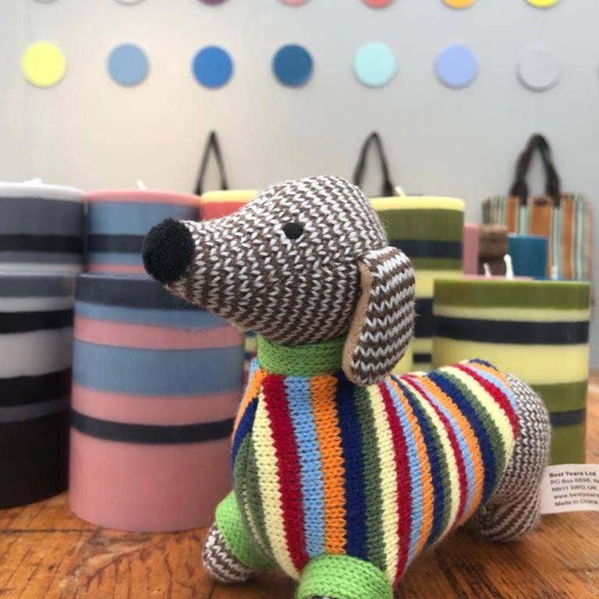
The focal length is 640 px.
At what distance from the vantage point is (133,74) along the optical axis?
117cm

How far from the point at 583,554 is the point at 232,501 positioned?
0.74 ft

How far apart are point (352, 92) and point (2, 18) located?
2.14 ft

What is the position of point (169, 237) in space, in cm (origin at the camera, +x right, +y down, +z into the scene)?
(-5, -3, 26)

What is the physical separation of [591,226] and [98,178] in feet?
3.10

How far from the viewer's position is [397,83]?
1.20 metres

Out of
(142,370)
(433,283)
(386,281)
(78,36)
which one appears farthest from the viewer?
(78,36)

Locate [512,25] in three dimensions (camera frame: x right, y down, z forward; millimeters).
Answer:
(402, -516, 1197)

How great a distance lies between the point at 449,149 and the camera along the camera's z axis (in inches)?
47.5

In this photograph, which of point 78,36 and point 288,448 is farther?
point 78,36

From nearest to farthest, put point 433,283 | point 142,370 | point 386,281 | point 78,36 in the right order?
point 386,281
point 142,370
point 433,283
point 78,36

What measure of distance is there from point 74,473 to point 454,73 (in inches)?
40.4

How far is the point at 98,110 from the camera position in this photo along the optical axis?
3.86 feet

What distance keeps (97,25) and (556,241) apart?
3.12 feet

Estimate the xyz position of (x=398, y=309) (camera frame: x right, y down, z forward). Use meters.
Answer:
(0.04, 0.00, 0.27)

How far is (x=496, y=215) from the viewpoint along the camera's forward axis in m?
1.20

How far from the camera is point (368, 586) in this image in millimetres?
280

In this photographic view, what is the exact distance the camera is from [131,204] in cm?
53

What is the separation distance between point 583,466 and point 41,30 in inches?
45.7

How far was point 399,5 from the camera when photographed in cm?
119

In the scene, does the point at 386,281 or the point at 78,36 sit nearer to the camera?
the point at 386,281

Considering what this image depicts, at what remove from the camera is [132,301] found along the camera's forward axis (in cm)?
41

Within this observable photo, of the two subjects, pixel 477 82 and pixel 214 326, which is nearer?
pixel 214 326
